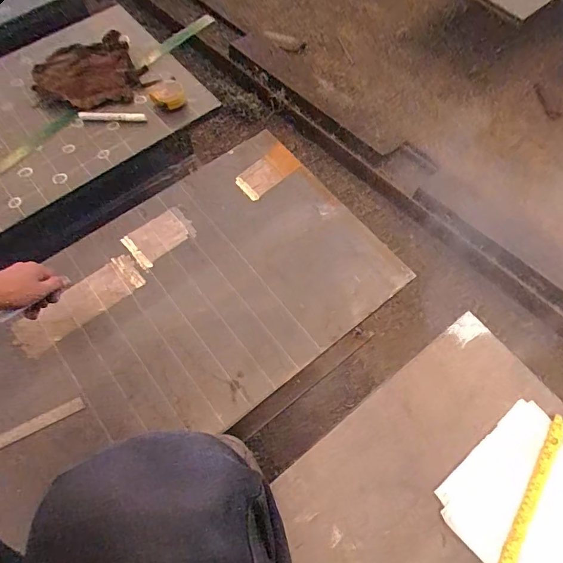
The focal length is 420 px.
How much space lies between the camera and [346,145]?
1794 mm

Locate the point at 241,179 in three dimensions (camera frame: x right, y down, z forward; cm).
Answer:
(-7.9, -20.0, 83.2)

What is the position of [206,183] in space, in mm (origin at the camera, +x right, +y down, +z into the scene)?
(-149, -194, 837)

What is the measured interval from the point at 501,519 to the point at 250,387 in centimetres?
40.6

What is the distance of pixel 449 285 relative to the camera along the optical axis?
1.599 m

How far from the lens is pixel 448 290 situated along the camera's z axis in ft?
5.269

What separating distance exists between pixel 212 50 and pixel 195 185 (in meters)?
1.129

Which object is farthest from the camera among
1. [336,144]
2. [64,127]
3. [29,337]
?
[336,144]

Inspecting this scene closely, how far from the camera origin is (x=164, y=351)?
711 millimetres

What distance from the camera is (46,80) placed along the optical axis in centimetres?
90.2

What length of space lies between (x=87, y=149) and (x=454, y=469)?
0.884 metres

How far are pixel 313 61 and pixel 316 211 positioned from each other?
1.825 metres

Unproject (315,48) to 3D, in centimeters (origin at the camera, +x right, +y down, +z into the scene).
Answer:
(17.9, -124.0, 225.5)

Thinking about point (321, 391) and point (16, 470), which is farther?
point (321, 391)

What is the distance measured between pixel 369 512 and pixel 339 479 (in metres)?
0.059

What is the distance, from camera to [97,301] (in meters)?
0.743

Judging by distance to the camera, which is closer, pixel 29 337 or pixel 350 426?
pixel 350 426

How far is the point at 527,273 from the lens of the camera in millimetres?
1474

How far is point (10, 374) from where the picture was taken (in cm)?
69.7

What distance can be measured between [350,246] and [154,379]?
0.429 meters

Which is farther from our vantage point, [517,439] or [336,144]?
[336,144]

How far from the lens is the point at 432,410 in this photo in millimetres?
668

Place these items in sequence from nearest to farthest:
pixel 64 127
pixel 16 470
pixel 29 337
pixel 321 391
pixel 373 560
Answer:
pixel 373 560, pixel 16 470, pixel 29 337, pixel 64 127, pixel 321 391
